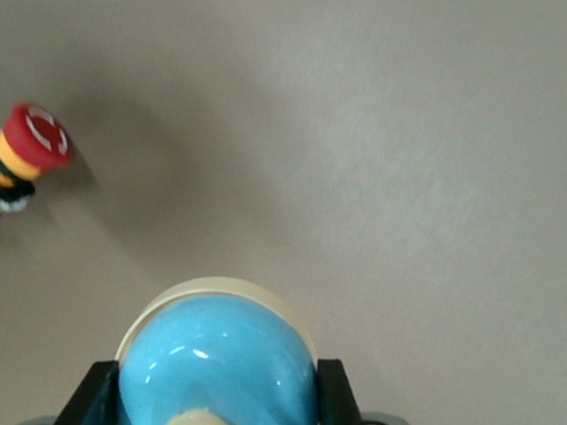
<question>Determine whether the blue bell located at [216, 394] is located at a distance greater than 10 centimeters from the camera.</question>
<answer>Yes</answer>
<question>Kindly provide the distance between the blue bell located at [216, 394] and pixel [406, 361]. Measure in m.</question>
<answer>roughly 0.215 meters</answer>
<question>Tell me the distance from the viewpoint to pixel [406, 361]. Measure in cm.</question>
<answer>Depth: 31.9 centimeters.</answer>
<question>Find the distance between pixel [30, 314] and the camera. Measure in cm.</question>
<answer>Maybe 30.6 centimeters.</answer>
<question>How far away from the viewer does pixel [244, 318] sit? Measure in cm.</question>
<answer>Roughly 14.0 centimeters from the viewpoint.</answer>
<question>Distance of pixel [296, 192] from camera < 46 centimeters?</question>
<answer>Yes</answer>
